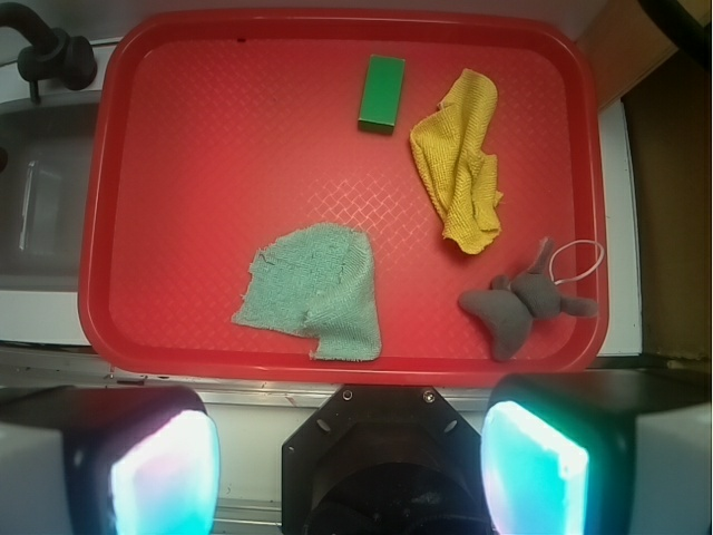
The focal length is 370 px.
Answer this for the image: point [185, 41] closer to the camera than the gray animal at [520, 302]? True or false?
False.

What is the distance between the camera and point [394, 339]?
The camera is 290 mm from point [394, 339].

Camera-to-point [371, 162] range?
Estimated at 303 mm.

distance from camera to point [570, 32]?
I'd estimate 293 mm.

